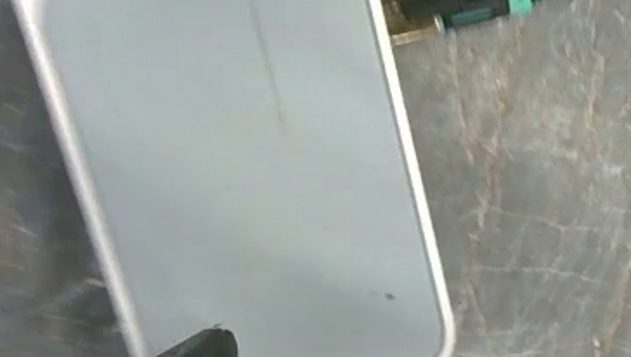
What's the camera's distance to the spot at <174, 217> in centimeters?

around 16.4 cm

Tell me the distance from the camera to the spot at <221, 241>. I need it in centimeters.

around 16.5 cm

does the spot at <243, 132> sit closer to the lens than the spot at <103, 356> does
(Y/N)

Y

